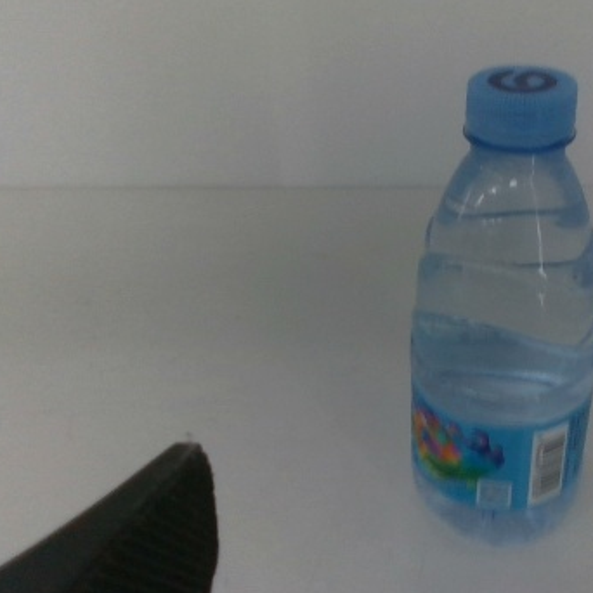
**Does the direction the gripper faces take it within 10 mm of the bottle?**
No.

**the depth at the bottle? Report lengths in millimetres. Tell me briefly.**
Depth: 249 mm.

